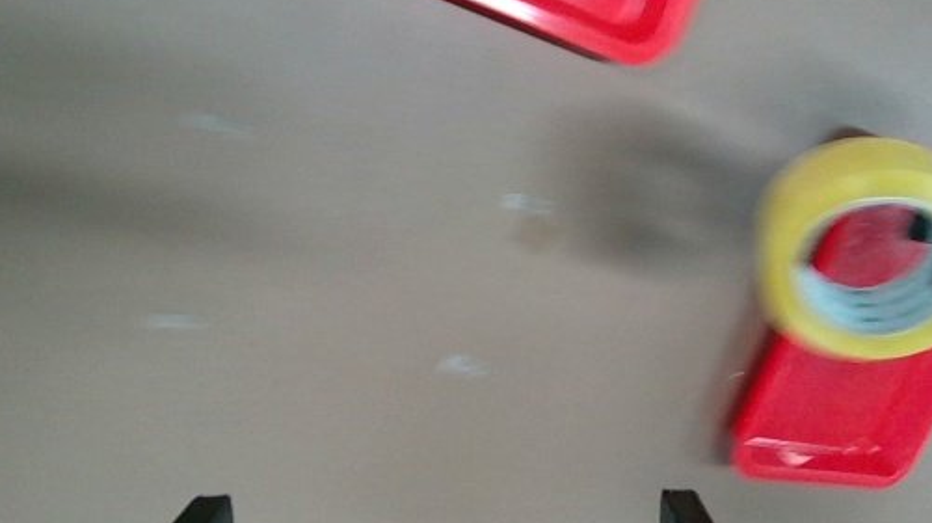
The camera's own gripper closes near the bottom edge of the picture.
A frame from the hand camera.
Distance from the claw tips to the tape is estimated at 14.9 in.
